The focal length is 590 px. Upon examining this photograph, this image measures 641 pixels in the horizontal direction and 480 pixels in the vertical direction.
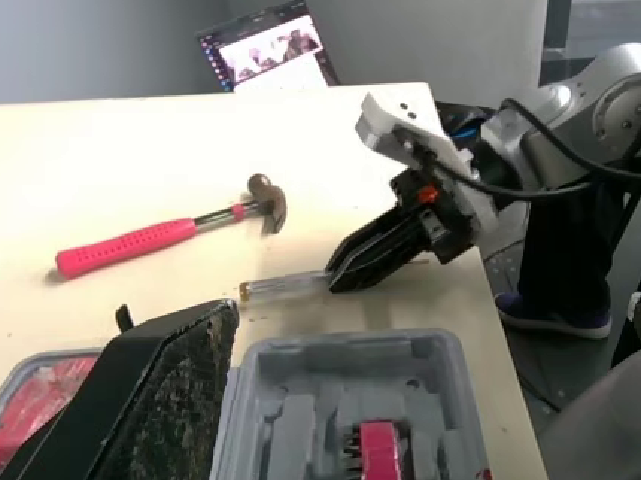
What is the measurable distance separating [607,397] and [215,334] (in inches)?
14.67

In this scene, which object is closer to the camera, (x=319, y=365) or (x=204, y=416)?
(x=204, y=416)

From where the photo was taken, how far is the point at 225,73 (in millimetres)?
958

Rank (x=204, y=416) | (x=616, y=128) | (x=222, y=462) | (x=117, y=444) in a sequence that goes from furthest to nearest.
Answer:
(x=616, y=128), (x=222, y=462), (x=204, y=416), (x=117, y=444)

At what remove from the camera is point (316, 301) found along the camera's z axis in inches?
14.95

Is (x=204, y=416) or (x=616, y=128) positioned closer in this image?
(x=204, y=416)

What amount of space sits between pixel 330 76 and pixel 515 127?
2.577ft

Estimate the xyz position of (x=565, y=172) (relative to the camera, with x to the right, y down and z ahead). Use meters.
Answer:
(0.148, -0.041, 0.339)

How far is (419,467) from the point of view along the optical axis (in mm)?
251

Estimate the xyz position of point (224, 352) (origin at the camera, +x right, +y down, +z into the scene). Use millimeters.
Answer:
(-16, 19, 100)

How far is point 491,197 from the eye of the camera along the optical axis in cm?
34.9

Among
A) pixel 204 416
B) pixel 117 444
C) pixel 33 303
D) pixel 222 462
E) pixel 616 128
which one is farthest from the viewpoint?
pixel 33 303

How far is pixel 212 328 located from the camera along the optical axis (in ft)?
0.31

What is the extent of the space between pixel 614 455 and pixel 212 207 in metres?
0.36

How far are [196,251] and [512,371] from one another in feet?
0.81

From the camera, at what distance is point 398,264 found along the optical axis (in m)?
0.38

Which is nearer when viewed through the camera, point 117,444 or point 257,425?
point 117,444

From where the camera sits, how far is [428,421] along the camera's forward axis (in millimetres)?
276

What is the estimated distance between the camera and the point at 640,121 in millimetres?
315

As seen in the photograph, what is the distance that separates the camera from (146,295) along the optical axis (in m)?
0.40

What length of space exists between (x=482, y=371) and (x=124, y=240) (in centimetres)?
27.8

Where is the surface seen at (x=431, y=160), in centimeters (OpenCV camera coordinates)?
(6.5, -4.6, 33.3)

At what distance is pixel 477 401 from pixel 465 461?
5.0 cm
